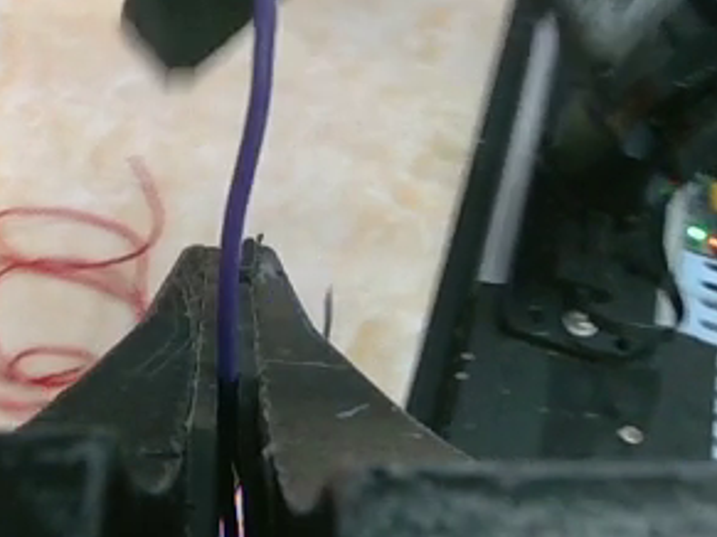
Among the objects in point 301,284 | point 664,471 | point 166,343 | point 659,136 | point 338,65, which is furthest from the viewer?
point 338,65

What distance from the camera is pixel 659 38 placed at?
14.97 inches

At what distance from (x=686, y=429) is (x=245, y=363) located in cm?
38.8

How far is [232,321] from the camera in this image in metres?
0.110

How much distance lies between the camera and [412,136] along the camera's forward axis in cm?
50.3

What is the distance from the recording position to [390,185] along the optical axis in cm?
48.7

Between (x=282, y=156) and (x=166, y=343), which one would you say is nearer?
(x=166, y=343)

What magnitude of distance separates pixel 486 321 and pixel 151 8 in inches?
13.69

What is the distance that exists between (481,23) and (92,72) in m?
0.219

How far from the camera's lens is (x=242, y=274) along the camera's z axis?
0.129m

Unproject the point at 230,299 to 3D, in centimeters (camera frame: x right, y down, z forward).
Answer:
(-1.6, 0.4, 11.8)

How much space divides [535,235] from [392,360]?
0.313 feet

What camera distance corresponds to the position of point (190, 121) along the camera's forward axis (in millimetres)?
482

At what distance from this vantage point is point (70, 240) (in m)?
0.443

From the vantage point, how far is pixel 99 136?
1.539 ft

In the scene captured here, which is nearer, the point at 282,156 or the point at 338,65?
the point at 282,156

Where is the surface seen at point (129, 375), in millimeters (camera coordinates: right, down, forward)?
(-22, 10, 93)

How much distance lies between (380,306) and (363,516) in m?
0.424

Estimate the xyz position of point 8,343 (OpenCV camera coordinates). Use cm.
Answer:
(-15.5, 3.4, 41.7)

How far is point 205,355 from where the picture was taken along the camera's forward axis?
9.9 cm

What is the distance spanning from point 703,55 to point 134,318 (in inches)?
10.21

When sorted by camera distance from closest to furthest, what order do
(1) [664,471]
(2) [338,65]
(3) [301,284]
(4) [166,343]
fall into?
(1) [664,471] → (4) [166,343] → (3) [301,284] → (2) [338,65]

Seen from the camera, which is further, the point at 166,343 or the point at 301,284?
the point at 301,284
